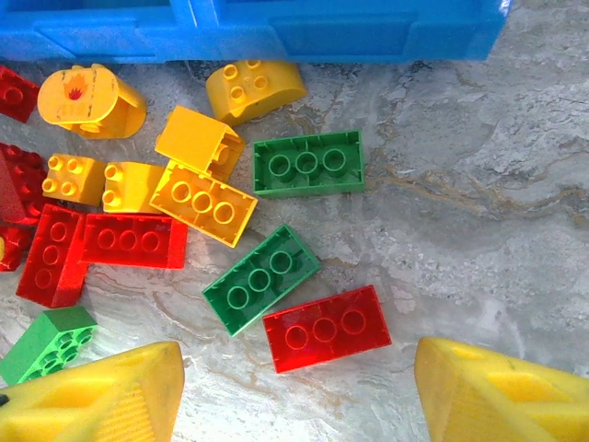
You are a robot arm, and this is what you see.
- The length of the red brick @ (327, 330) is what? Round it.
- 0.06 m
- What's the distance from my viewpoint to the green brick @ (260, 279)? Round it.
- 0.21 m
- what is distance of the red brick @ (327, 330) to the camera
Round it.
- 0.19 m
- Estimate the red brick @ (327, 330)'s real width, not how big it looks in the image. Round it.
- 0.03 m
